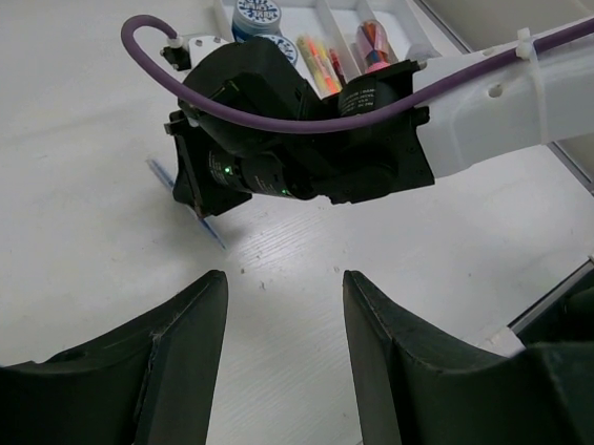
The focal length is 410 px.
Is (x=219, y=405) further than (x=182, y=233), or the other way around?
(x=182, y=233)

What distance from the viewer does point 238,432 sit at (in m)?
0.364

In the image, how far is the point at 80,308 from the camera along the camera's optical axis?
38.0 centimetres

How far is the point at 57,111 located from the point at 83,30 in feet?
0.464

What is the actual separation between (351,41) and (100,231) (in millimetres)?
492

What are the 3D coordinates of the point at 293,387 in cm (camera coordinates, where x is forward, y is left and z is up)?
(39.5, 0.3, -16.1)

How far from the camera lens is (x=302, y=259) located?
46.4 centimetres

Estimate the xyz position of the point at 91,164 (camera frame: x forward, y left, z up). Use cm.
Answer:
(45.4, 22.6, 6.4)

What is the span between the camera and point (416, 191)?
0.558m

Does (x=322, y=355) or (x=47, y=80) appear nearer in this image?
(x=322, y=355)

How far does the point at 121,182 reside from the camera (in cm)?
45.3

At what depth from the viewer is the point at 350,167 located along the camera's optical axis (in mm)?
269

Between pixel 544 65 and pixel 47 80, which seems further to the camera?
pixel 47 80

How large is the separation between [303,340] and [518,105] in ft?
0.962

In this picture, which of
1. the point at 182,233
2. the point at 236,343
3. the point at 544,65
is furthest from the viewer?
the point at 182,233

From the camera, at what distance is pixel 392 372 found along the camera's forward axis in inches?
2.77

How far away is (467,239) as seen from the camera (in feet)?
1.772

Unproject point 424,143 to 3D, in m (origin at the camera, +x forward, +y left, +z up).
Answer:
(0.247, -0.076, 0.048)

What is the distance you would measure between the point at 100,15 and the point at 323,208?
0.406m

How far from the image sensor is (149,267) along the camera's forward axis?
41.5cm

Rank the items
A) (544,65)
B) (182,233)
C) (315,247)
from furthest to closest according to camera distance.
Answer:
1. (315,247)
2. (182,233)
3. (544,65)

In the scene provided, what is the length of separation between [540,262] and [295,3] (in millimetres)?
548

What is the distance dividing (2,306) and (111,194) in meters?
0.147
